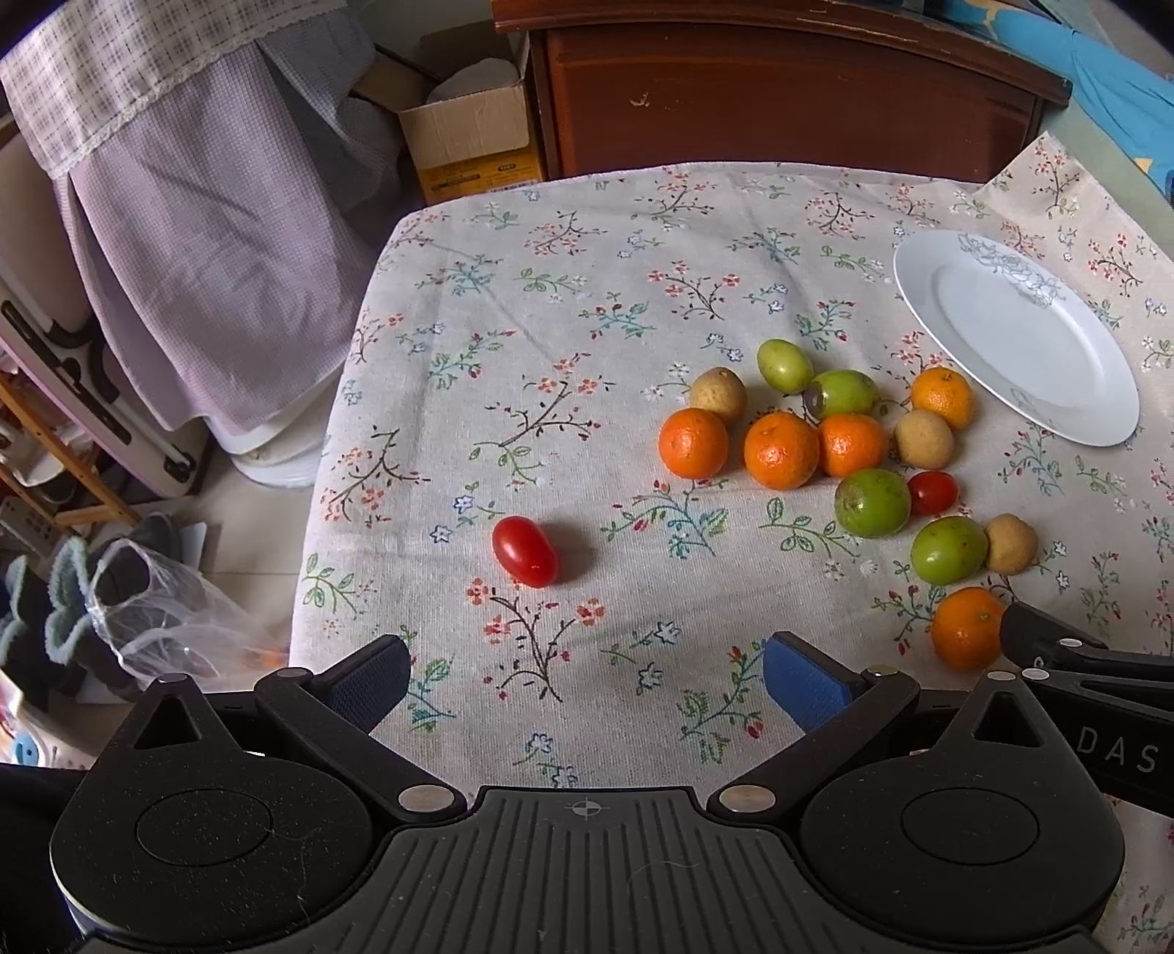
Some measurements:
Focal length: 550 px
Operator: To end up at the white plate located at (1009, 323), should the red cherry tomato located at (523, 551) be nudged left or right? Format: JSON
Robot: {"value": "right"}
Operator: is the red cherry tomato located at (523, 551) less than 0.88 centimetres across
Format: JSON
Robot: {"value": false}
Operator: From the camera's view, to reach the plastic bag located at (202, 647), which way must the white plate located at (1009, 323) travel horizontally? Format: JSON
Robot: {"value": "left"}
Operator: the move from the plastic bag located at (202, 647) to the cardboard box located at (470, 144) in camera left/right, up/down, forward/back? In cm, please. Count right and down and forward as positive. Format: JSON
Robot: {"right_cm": 22, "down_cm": -48, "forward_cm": 6}
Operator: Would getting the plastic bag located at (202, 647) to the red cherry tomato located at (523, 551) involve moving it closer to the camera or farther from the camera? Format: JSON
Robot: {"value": "closer"}
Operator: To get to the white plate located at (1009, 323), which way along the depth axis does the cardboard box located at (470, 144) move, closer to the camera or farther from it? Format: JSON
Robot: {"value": "closer"}
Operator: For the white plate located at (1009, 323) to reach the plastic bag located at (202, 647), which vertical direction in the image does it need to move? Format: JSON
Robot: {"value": "down"}
